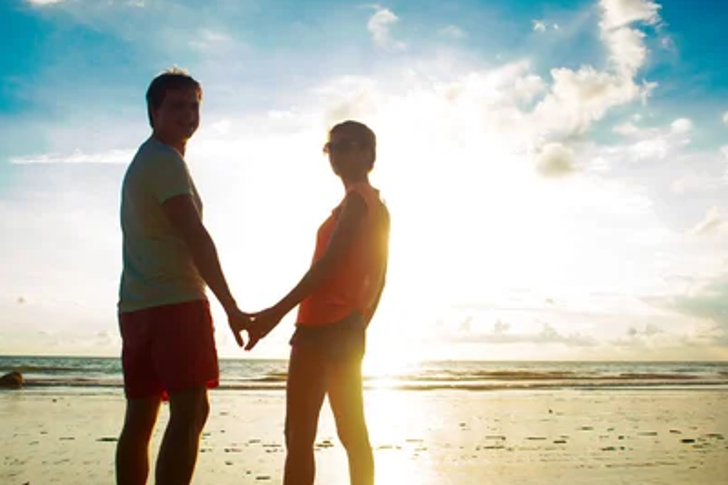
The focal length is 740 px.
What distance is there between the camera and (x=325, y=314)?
3.72 m

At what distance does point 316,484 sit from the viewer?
18.8ft

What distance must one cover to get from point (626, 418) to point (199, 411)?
9.76m

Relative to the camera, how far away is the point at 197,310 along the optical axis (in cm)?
331

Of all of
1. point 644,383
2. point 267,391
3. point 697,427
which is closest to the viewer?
point 697,427

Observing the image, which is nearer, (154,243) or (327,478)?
(154,243)

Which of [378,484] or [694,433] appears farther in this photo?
[694,433]

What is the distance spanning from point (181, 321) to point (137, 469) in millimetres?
840

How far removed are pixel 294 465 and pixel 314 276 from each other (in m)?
0.95

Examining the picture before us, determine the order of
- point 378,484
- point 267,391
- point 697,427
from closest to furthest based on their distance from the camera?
point 378,484
point 697,427
point 267,391

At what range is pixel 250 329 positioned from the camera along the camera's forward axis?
3562mm

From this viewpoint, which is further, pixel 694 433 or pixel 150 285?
pixel 694 433

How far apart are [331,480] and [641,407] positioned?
10142 mm

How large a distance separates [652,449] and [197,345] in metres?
6.16

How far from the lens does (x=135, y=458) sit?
3.54 meters

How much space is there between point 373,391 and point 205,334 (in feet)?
63.1

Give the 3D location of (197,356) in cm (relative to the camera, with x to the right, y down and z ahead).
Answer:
(-74, 51, 326)

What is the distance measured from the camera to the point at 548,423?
1064cm

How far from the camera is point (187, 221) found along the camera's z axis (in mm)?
3296

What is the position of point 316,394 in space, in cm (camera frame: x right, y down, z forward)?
(-24, 78, 371)

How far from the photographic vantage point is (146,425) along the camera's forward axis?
353cm

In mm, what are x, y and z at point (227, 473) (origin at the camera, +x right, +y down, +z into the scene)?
(-1155, 1951, 6161)

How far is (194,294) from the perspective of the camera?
332 cm
